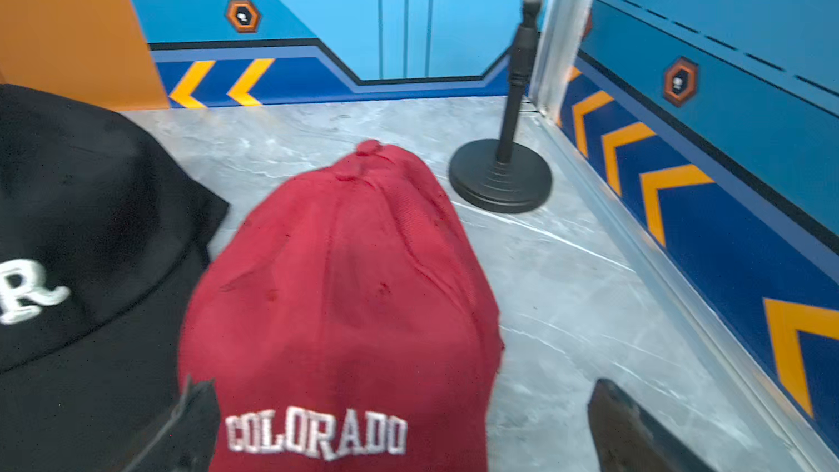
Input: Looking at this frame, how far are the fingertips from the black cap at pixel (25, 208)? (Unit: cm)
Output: 23.5 centimetres
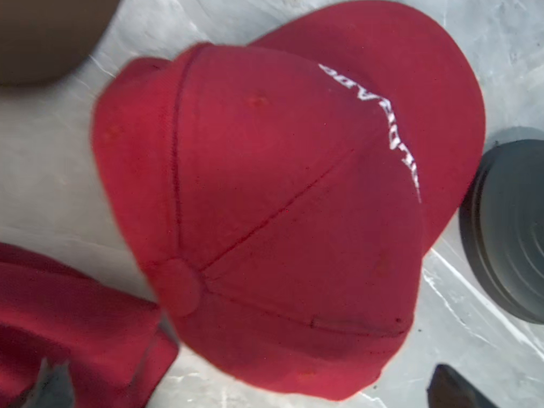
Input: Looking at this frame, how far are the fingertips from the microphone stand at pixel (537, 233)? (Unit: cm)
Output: 22.4 centimetres
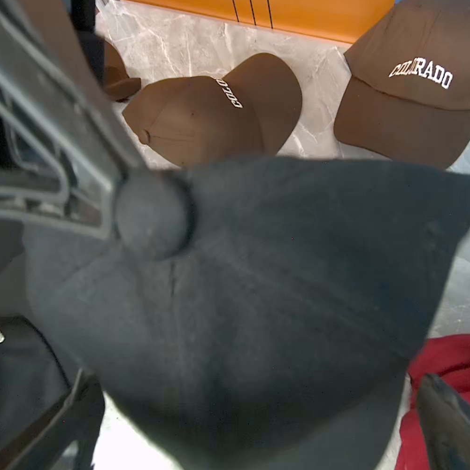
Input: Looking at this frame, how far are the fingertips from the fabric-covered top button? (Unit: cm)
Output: 6.6 centimetres
